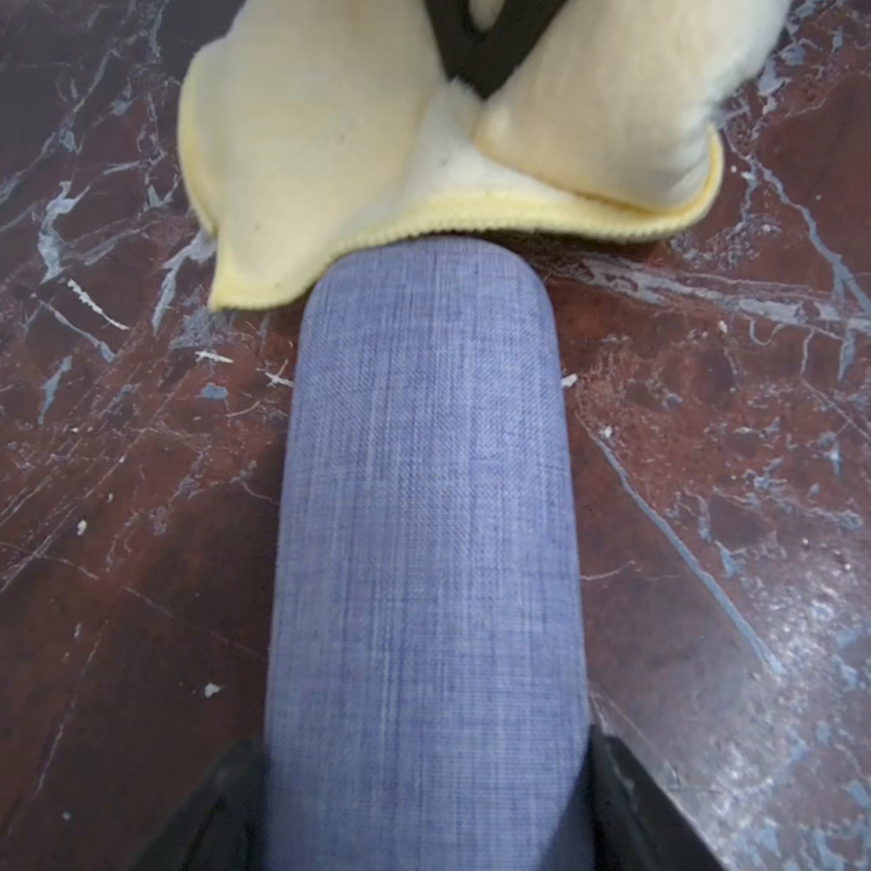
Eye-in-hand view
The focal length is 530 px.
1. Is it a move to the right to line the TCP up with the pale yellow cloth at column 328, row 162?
No
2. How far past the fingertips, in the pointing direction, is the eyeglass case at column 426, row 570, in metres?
0.013
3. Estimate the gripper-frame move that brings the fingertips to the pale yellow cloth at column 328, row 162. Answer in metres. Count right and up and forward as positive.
(-0.027, 0.093, 0.102)
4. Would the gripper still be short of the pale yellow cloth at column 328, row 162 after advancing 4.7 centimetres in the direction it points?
Yes
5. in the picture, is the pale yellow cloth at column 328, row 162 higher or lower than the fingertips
Higher
